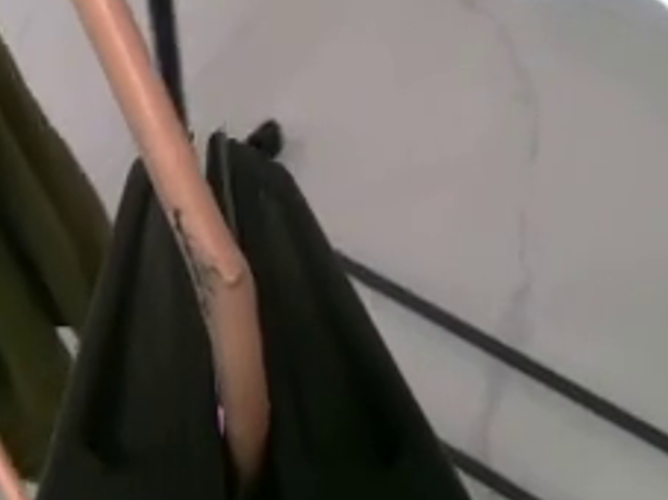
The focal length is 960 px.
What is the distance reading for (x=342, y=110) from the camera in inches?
53.29

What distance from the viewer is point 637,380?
120.2 centimetres

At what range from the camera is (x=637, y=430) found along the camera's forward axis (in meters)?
1.165

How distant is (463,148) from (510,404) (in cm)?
35.6

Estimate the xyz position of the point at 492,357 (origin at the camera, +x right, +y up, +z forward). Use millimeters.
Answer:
(178, -124, 1194)

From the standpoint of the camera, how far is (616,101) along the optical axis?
1389 mm

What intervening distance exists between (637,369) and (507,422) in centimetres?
17.0

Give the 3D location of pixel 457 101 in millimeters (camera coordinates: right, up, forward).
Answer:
(163, 207, 1371)

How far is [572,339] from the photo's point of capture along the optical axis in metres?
1.218

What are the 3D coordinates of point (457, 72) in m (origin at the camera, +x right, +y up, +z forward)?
(0.166, 0.252, 1.396)

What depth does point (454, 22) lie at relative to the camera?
1.438 m

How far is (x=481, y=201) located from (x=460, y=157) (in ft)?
0.232

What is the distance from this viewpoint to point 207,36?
1396mm

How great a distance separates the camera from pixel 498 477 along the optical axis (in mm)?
1124

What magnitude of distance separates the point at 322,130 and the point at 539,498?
538mm

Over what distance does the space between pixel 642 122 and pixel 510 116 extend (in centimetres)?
17.0

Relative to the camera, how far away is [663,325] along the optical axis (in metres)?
1.240
